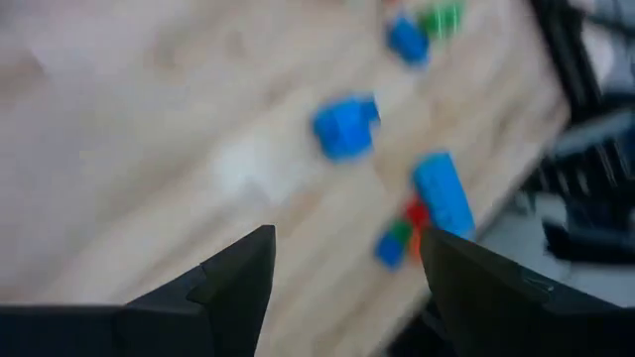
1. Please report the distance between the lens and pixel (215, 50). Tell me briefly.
Pixel (215, 50) is at a depth of 348 mm.
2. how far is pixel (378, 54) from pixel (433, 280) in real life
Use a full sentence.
A straight line from pixel (433, 280) to pixel (378, 54) would be 398 mm long.
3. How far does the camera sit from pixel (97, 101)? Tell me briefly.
The scene depth at pixel (97, 101) is 307 mm.
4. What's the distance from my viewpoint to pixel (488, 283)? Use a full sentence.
From where the picture was taken, pixel (488, 283) is about 70 mm away.
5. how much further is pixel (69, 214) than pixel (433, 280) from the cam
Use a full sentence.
Pixel (69, 214) is farther from the camera than pixel (433, 280) by 209 mm.
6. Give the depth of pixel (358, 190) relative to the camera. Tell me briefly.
In camera coordinates, pixel (358, 190) has a depth of 438 mm.
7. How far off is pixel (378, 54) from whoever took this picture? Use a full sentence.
The estimated depth of pixel (378, 54) from the camera is 435 mm.
